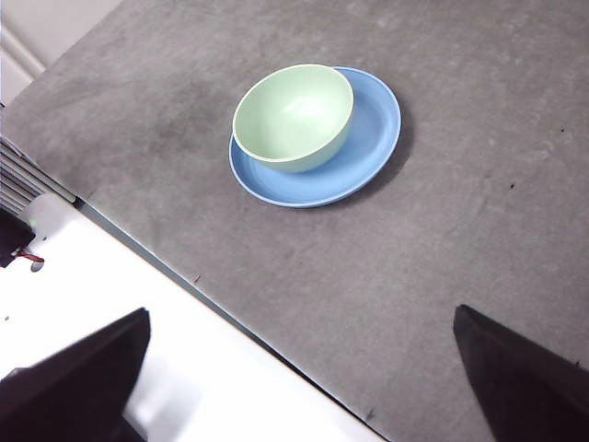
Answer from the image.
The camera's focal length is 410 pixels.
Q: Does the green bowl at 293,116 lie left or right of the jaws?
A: Left.
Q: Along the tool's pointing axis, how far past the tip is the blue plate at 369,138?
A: About 36.0 cm.
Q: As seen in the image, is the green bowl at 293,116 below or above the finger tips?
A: Above.
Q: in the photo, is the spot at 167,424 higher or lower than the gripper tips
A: Lower.
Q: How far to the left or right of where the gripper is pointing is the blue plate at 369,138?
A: 7.5 cm right.
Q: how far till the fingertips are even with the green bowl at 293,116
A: About 40.6 cm.
